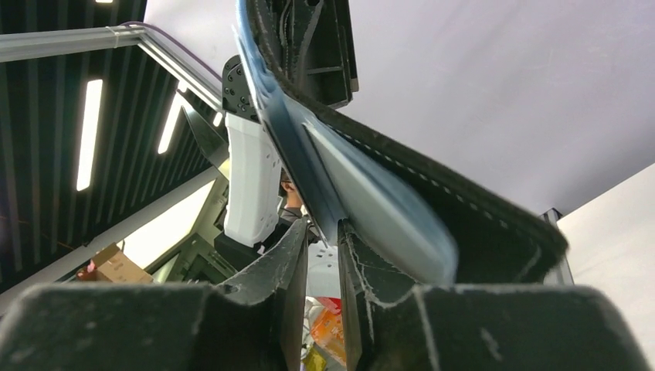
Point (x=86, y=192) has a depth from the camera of 292.9 centimeters.
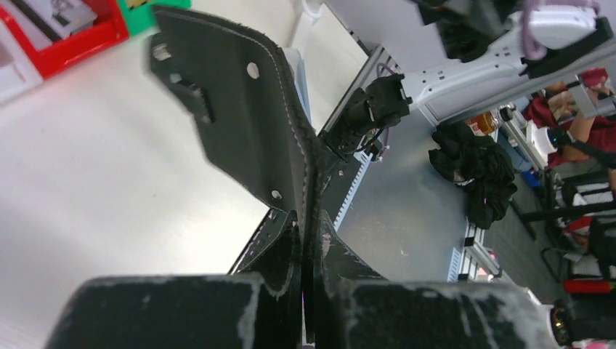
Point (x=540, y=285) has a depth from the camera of 321.7 centimeters.
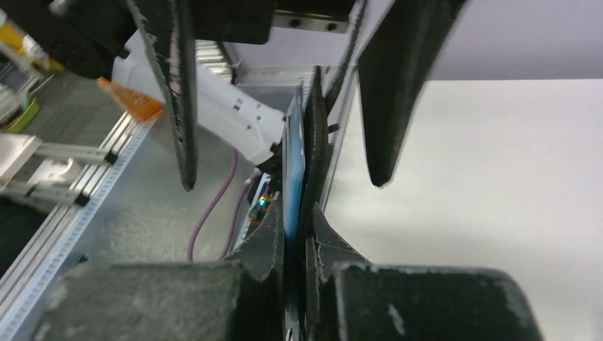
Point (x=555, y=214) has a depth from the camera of 39.6 centimeters.
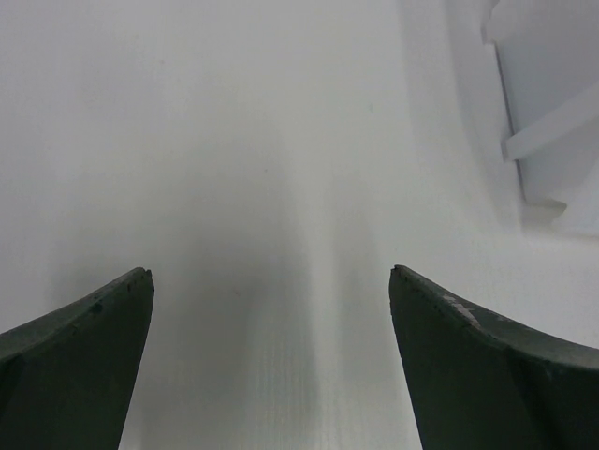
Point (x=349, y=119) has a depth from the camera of 22.4 centimeters.
